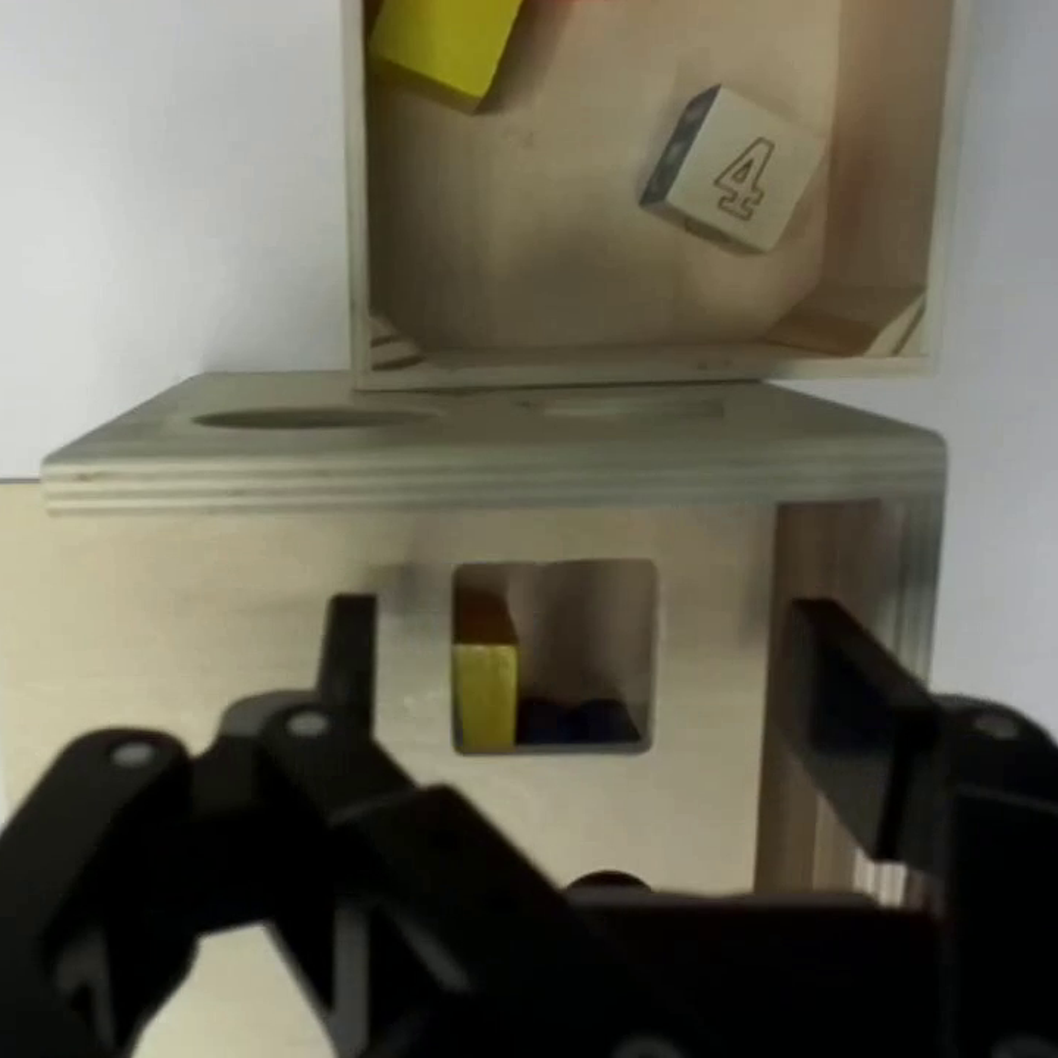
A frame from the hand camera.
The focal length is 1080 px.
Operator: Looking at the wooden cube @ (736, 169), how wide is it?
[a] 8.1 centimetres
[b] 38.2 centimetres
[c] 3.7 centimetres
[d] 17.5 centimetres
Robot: [c] 3.7 centimetres
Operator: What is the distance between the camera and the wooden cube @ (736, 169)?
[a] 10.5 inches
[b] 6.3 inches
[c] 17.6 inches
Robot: [a] 10.5 inches
